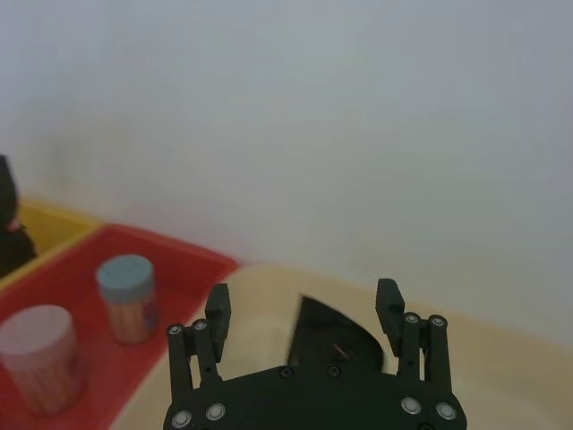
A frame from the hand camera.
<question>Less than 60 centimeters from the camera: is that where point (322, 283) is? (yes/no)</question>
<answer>yes</answer>
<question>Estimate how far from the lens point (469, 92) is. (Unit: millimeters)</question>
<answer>Around 263 millimeters.</answer>
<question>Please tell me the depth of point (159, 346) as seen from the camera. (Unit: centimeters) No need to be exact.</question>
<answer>That's 36 centimeters.</answer>
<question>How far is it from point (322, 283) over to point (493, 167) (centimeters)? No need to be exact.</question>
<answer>Around 19 centimeters, point to point.</answer>
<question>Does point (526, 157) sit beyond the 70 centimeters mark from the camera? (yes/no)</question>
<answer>no</answer>
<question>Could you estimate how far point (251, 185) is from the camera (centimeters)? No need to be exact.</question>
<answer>Maybe 36 centimeters.</answer>
